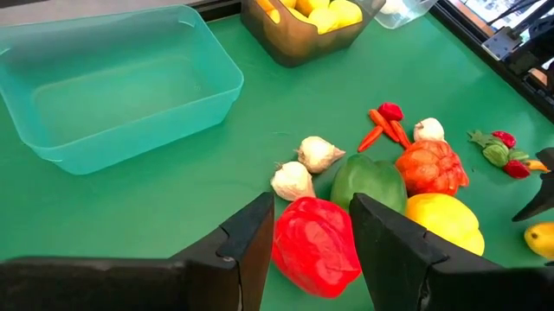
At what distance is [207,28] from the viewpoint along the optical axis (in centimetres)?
30.1

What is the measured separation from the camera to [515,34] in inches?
26.02

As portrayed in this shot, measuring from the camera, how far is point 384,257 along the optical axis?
0.242ft

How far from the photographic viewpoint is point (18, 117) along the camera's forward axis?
8.20 inches

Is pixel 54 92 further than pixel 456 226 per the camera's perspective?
Yes

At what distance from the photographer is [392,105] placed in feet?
1.340

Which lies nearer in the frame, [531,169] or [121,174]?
[121,174]

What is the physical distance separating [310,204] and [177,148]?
15.5 cm

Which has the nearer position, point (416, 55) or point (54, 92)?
point (54, 92)

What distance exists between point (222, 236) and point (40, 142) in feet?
0.829

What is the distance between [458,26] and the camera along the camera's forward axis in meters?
0.614

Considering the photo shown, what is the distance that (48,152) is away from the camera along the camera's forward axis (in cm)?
20.2

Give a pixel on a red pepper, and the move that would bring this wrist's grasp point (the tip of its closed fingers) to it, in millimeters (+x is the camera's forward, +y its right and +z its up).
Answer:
(316,244), offset (113, 19, -50)

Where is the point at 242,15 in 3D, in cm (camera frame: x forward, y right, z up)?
(40.8, -5.4, 20.9)

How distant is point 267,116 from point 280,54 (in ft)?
0.328

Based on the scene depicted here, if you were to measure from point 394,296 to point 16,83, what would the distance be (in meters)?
0.338

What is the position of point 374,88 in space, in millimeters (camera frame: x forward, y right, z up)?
(445, 151, 111)

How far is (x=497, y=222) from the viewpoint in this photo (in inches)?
15.49
